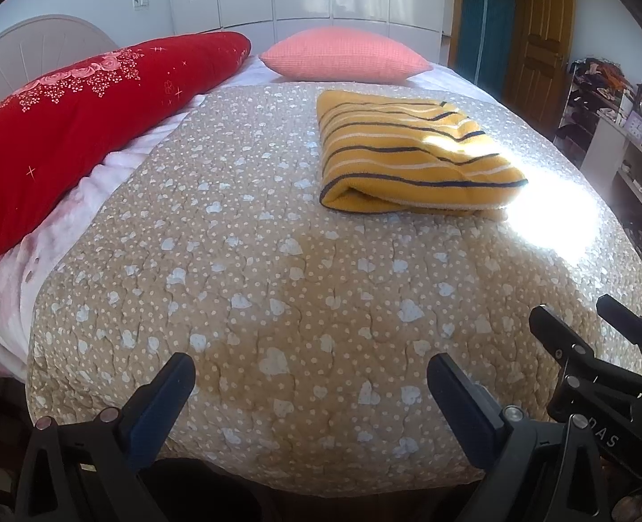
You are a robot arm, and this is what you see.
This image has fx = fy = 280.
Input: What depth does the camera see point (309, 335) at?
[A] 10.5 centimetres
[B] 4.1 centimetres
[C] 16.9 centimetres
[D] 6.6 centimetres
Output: [C] 16.9 centimetres
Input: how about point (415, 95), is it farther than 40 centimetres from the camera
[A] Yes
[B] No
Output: [A] Yes
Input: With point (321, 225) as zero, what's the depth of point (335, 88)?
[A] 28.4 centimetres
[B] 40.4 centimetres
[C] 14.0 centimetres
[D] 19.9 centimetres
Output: [A] 28.4 centimetres
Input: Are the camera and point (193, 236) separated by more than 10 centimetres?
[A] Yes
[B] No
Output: [A] Yes
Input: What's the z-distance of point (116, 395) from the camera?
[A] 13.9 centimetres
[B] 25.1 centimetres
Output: [A] 13.9 centimetres
